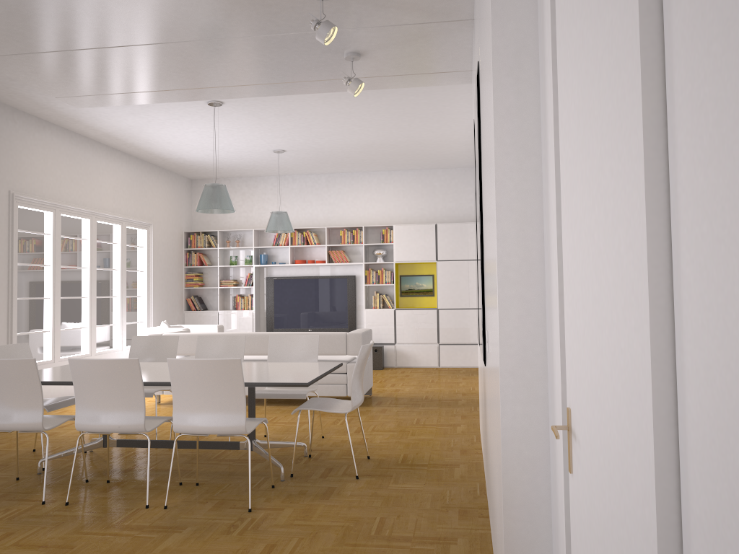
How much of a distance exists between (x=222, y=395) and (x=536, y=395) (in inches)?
89.9

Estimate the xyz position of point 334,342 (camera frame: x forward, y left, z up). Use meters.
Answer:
(7.36, 0.40, -0.91)

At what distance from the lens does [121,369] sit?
396cm

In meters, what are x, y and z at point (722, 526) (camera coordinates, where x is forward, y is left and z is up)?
(0.71, -0.39, -0.29)

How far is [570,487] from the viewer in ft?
5.31

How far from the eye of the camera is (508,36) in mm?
2272

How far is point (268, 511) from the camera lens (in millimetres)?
3855

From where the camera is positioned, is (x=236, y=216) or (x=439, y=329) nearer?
(x=439, y=329)

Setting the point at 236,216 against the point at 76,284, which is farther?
the point at 236,216

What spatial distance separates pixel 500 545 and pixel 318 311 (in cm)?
920

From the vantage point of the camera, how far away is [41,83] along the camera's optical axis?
6019 mm

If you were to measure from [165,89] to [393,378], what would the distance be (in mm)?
5416

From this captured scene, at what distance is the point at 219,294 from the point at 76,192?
366cm

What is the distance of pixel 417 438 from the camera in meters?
5.72

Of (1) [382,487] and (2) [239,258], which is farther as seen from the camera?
(2) [239,258]

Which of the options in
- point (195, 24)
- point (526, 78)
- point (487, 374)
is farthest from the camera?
point (195, 24)

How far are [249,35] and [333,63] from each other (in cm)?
88

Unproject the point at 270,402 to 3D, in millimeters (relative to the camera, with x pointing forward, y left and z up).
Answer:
(7695, 1193, -1676)

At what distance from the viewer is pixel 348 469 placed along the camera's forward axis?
15.6 ft

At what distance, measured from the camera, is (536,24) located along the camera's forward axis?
2260mm

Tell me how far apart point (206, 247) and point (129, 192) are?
2.15m

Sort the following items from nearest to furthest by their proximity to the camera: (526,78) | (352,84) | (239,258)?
(526,78) < (352,84) < (239,258)

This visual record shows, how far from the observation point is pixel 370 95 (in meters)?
7.13
